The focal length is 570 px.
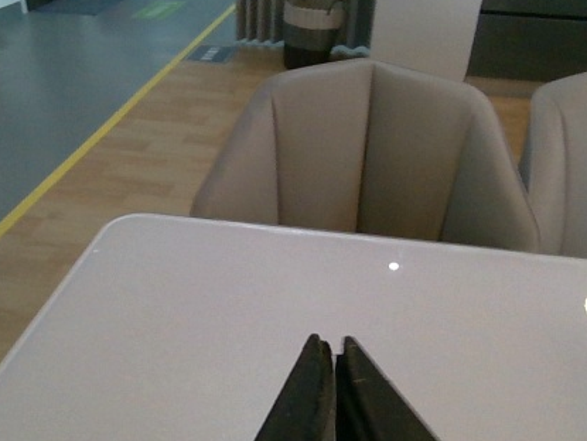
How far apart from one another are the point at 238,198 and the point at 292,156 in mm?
100

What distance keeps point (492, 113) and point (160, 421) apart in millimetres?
587

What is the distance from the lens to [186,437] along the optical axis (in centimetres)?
47.2

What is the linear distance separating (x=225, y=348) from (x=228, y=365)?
0.079 ft

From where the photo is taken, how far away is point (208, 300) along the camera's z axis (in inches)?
25.10

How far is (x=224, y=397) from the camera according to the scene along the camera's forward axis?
513 millimetres

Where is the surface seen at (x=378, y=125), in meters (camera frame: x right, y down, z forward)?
(0.120, -0.135, 0.810)

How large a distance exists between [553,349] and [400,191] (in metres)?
0.319

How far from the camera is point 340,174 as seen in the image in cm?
83.4

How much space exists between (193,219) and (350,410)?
73.2 centimetres

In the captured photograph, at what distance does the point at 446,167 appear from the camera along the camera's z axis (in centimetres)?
80.4

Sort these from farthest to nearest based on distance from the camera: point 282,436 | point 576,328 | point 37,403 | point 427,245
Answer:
point 427,245, point 576,328, point 37,403, point 282,436

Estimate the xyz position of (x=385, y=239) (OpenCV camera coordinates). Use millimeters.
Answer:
(126, 26, 780)

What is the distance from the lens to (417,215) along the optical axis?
0.836 m

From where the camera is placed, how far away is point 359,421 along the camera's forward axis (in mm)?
77

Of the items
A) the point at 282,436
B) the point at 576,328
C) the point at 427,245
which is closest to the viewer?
the point at 282,436

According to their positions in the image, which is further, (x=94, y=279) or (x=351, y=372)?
(x=94, y=279)

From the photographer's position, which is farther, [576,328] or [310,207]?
[310,207]

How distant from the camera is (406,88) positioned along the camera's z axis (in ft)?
2.595

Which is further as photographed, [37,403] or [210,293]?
[210,293]

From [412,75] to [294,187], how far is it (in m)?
0.229

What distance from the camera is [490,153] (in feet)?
2.525

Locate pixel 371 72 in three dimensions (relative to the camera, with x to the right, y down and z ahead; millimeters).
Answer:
(109, -207, 799)
